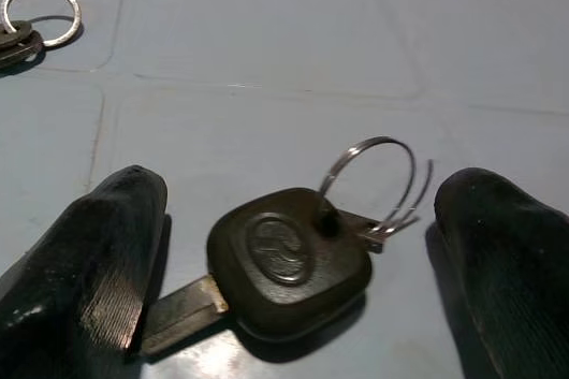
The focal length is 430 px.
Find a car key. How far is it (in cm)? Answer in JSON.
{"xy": [289, 259], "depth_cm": 9.2}
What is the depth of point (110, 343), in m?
0.071
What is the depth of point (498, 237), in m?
0.076
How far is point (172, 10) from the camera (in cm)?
17.0
